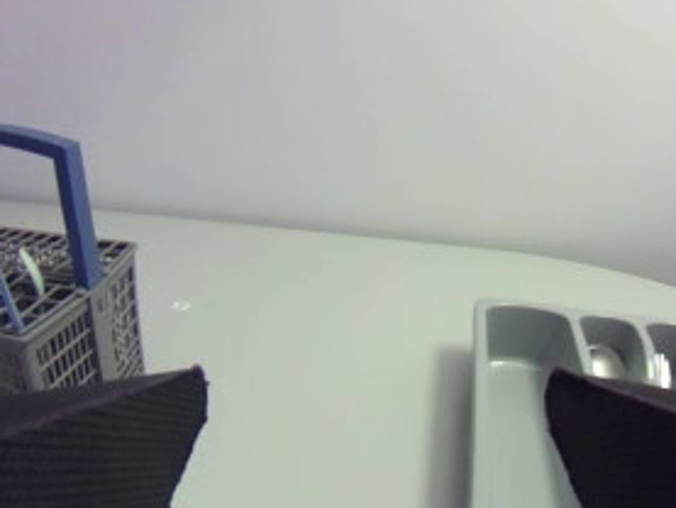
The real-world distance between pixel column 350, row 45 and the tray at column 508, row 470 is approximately 572 mm.
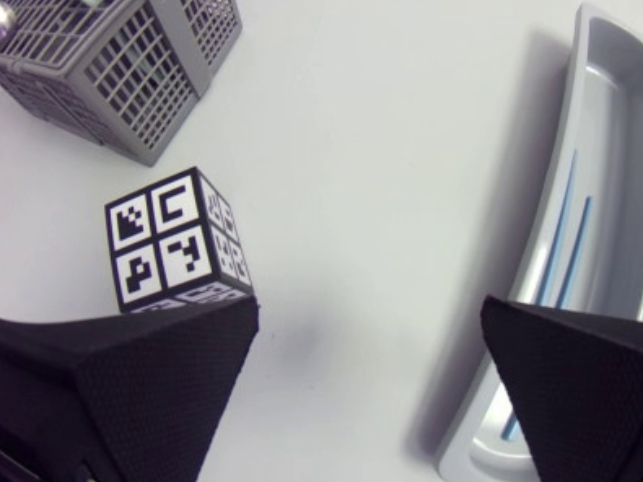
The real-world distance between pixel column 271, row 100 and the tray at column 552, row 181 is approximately 198 mm.
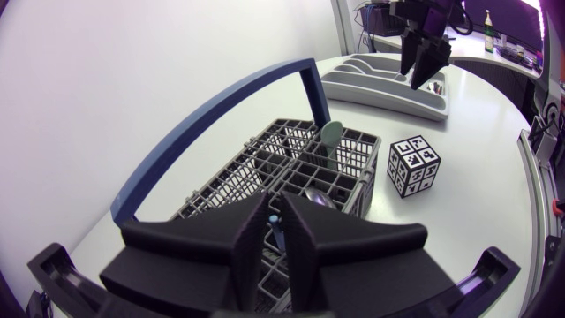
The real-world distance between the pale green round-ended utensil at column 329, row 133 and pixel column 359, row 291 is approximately 178 mm.
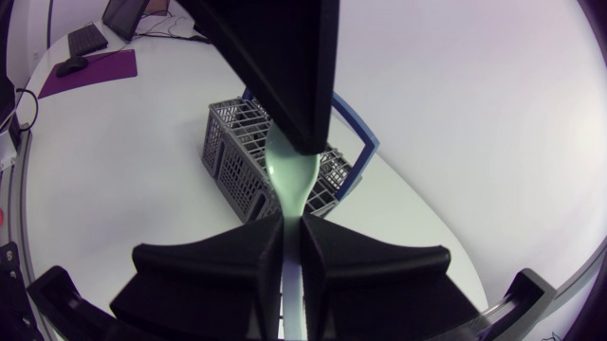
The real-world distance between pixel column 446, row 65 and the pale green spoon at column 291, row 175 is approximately 627 mm.
